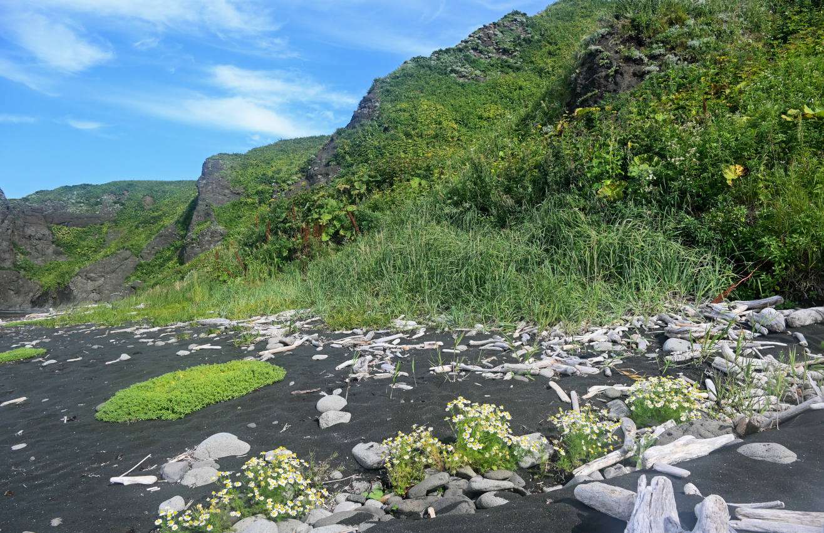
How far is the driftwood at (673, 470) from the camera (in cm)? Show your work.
Endpoints: (653, 465), (688, 475)
True span ≈ 22.1 cm
Apparent span = √((688 - 653)² + (475 - 465)²) = 36 px
Focal length ≈ 450 px
Depth = focal length × true span / apparent span = 450 × 22.1 / 36 = 276.2 cm
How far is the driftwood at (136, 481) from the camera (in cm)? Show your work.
Endpoints: (109, 480), (157, 480)
True span ≈ 35.5 cm
Apparent span = 157 - 109 = 48 px
Depth = focal length × true span / apparent span = 450 × 35.5 / 48 = 332.8 cm
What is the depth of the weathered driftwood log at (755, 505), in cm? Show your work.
Endpoints: (727, 504), (784, 504)
True span ≈ 26.6 cm
Apparent span = 784 - 727 = 57 px
Depth = focal length × true span / apparent span = 450 × 26.6 / 57 = 210.0 cm
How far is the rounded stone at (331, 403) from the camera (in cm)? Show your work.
Endpoints: (315, 406), (347, 402)
True span ≈ 30.3 cm
Apparent span = √((347 - 315)² + (406 - 402)²) = 32 px
Depth = focal length × true span / apparent span = 450 × 30.3 / 32 = 426.1 cm
